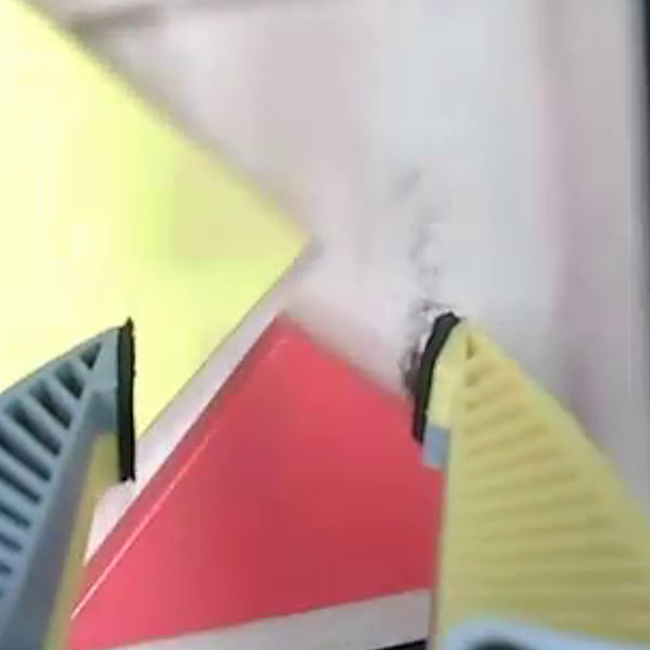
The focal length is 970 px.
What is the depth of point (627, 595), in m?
0.084
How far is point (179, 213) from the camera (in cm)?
15.6
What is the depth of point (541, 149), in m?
0.162
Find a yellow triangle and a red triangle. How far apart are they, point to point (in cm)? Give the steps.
Yellow triangle: pixel (106, 222), depth ≈ 15.6 cm
Red triangle: pixel (290, 503), depth ≈ 16.8 cm
Offset in the image plane ≈ 5.7 cm
Depth offset = 16.8 - 15.6 = 1.2 cm
Straight-line distance = √(offset in the image plane² + depth offset²) = √(5.7² + 1.2²) = 5.8 cm
